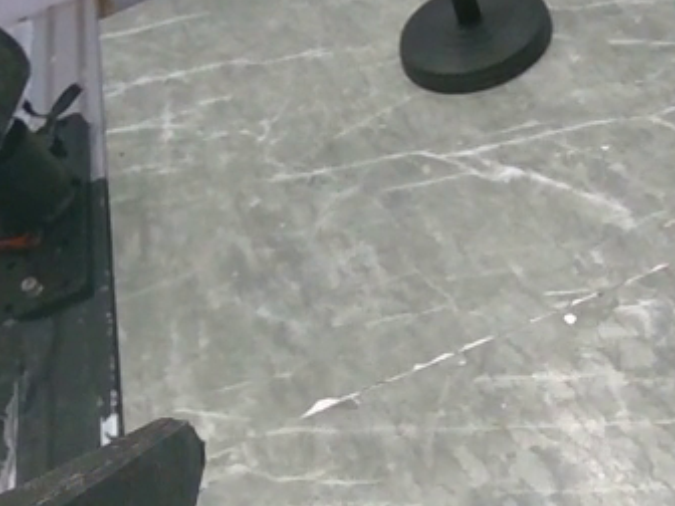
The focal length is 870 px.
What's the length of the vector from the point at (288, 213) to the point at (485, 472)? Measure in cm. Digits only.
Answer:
24.0
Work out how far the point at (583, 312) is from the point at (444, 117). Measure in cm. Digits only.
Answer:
19.6
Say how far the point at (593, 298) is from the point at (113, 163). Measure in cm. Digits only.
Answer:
39.2
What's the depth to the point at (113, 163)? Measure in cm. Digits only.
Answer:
69.0
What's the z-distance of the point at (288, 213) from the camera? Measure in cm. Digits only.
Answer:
58.3
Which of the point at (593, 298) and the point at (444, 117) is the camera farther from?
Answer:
point at (444, 117)
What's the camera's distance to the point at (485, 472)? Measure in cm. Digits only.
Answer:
40.9
